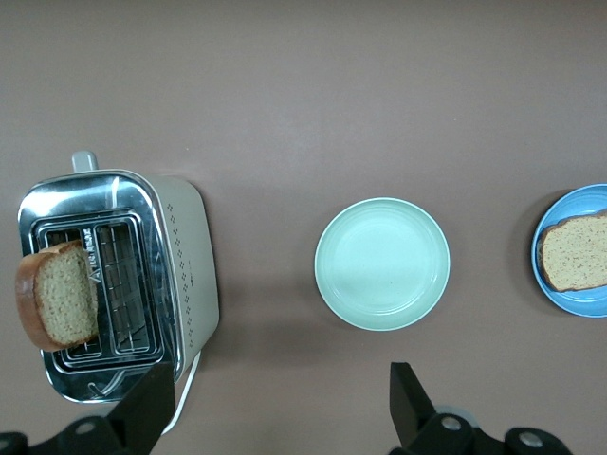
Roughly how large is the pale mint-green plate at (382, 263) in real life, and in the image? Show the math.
True size ≈ 19.8 cm
Edges: (315, 264), (449, 264)
Size in pixels = 449 - 315 = 134 px
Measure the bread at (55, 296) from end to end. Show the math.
True size ≈ 9.9 cm
Edges: (45, 249), (66, 347)
Size in pixels = √((66 - 45)² + (347 - 249)²) = 100 px
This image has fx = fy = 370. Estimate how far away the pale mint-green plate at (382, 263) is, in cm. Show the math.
Distance from the camera = focal length · true size / size in pixels = 370 · 19.8 / 134 = 54.7 cm
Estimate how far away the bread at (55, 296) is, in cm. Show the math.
Distance from the camera = focal length · true size / size in pixels = 370 · 9.9 / 100 = 36.6 cm
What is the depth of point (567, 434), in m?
0.583
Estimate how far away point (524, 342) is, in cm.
57.0
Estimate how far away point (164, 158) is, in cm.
54.9
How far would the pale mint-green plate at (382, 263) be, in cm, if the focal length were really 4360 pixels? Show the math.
Distance from the camera = focal length · true size / size in pixels = 4360 · 19.8 / 134 = 644.2 cm
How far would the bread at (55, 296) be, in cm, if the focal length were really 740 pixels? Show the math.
Distance from the camera = focal length · true size / size in pixels = 740 · 9.9 / 100 = 73.3 cm
